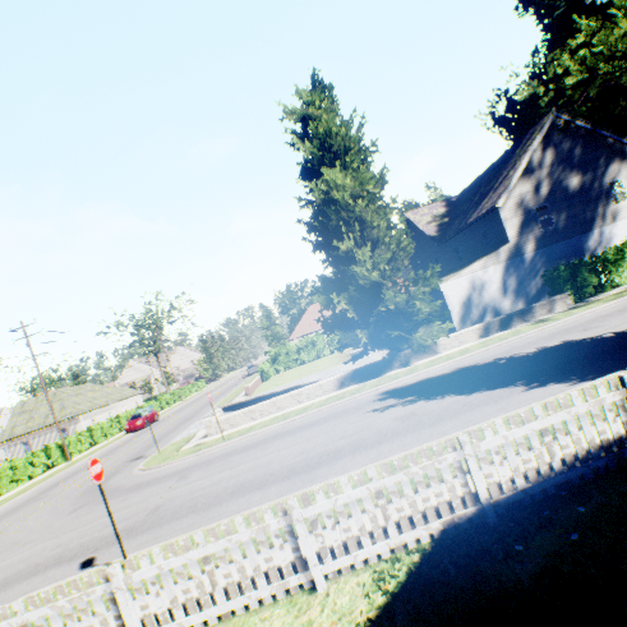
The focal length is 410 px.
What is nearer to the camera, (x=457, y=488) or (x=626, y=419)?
(x=626, y=419)

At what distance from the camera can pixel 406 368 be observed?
2017cm

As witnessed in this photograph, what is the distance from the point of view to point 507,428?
27.3 feet

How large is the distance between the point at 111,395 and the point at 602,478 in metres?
71.7

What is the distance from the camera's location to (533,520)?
17.3ft

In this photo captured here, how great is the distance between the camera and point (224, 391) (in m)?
52.9

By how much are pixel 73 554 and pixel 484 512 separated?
10375mm

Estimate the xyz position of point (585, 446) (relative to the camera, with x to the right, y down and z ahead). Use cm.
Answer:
(445, 217, 651)

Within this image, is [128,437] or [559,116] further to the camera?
[128,437]

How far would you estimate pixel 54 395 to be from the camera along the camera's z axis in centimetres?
5820

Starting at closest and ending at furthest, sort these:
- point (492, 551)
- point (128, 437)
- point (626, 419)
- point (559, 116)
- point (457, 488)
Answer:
1. point (492, 551)
2. point (626, 419)
3. point (457, 488)
4. point (559, 116)
5. point (128, 437)

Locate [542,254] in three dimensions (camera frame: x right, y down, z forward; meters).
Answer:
(14.17, -3.61, 25.19)

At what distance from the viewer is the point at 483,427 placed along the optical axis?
564 centimetres

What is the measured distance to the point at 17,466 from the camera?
92.6 ft

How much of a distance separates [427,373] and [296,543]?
13.3 m

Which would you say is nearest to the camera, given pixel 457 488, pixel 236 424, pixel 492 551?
pixel 492 551

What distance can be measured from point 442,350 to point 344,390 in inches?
220

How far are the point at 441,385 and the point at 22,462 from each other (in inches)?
1169

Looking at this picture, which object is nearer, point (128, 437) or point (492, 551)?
point (492, 551)

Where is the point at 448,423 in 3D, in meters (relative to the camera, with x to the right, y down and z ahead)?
(3.47, 2.81, 10.26)

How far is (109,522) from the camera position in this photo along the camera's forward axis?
12053 mm

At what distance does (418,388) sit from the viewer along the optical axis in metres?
15.3

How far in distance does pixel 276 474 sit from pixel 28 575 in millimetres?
6457
